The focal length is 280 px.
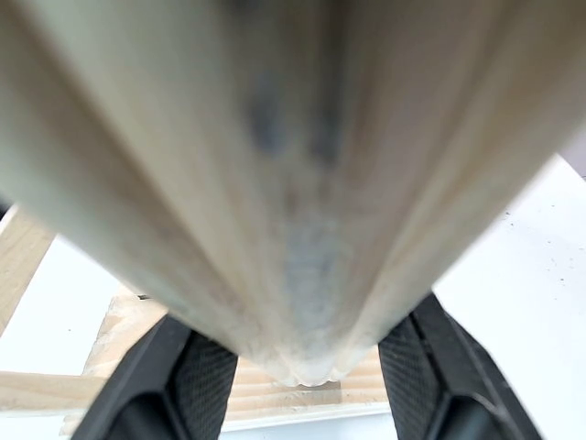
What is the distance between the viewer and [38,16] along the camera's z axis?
0.116ft

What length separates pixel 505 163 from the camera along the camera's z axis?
46 mm

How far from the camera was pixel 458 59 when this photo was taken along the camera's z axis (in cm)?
3.7

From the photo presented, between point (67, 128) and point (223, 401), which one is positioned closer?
point (67, 128)

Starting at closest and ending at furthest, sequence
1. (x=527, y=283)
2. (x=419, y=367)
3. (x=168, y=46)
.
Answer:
(x=168, y=46), (x=419, y=367), (x=527, y=283)

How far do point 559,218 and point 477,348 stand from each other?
0.948 ft

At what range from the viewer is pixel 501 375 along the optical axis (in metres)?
0.060

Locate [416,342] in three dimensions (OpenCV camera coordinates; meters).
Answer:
(0.025, 0.022, 0.062)

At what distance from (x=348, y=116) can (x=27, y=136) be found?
0.150 feet

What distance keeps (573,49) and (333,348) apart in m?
0.073

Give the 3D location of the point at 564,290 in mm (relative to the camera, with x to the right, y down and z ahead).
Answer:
(214, 39, 225)

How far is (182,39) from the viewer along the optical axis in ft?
0.118

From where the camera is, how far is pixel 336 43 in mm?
35

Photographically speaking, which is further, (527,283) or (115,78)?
(527,283)

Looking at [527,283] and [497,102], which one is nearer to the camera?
[497,102]

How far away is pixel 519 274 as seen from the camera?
0.238m

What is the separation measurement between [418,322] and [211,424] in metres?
0.058

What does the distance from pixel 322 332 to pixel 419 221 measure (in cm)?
3.6

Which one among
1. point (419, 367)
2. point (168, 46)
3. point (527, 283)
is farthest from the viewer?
point (527, 283)

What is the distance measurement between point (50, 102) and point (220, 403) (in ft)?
0.244

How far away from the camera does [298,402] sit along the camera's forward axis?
13.2 centimetres

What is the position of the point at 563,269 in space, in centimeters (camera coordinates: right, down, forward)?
(22.2, 2.3, 23.5)

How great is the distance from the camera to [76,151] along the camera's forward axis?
0.136ft
